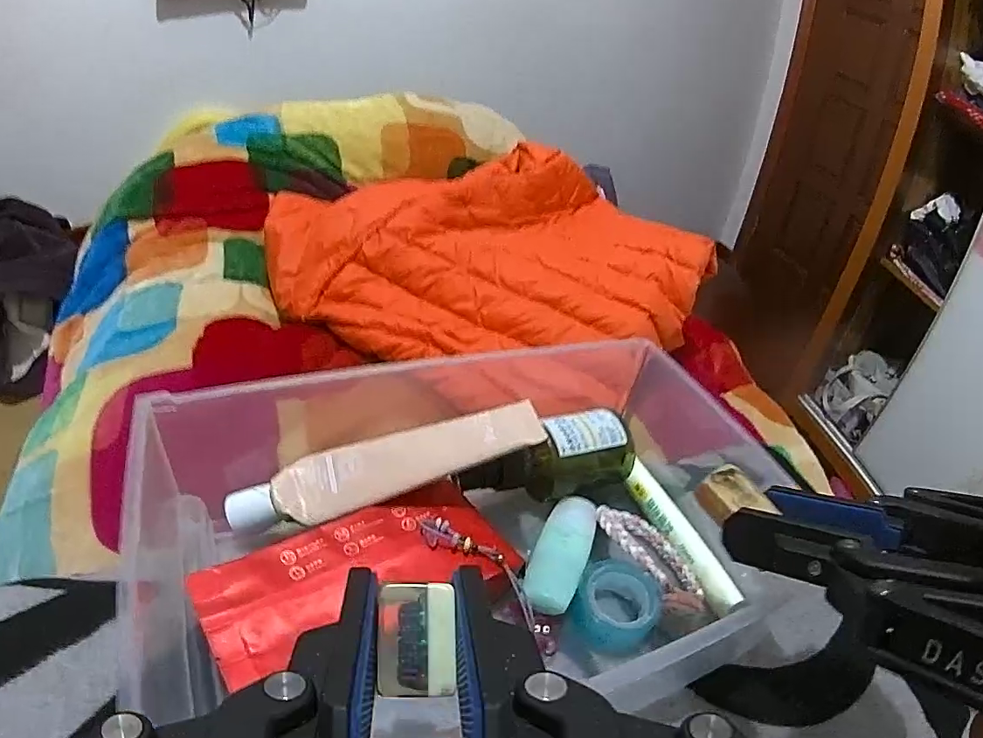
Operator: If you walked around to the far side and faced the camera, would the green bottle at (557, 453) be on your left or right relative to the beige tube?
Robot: Left
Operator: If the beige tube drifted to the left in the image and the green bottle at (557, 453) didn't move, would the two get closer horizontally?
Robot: No
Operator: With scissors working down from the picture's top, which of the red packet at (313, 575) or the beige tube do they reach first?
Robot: The beige tube
